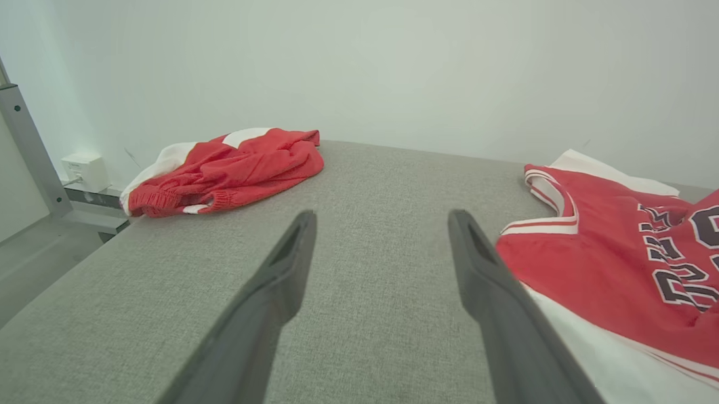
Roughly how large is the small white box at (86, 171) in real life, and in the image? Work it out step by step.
True size ≈ 9.9 cm
Opposite edges: (79, 154), (95, 192)
Size in pixels = √((95 − 79)² + (192 − 154)²) = 41 px
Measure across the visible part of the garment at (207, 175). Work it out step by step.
True size ≈ 20.5 cm
Opposite edges: (122, 193), (318, 152)
Size in pixels = √((318 − 122)² + (193 − 152)²) = 200 px
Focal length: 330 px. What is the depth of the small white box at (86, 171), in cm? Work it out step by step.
Depth = focal length × true size ÷ size in pixels = 330 × 9.9 ÷ 41 = 79.7 cm
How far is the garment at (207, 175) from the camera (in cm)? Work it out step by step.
Depth = focal length × true size ÷ size in pixels = 330 × 20.5 ÷ 200 = 33.8 cm
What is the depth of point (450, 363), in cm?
20.5
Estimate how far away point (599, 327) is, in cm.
21.5
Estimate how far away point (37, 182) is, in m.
0.669
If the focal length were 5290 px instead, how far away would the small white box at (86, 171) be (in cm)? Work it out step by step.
Depth = focal length × true size ÷ size in pixels = 5290 × 9.9 ÷ 41 = 1277.3 cm
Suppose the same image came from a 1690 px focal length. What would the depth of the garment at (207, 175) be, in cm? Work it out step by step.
Depth = focal length × true size ÷ size in pixels = 1690 × 20.5 ÷ 200 = 173.2 cm
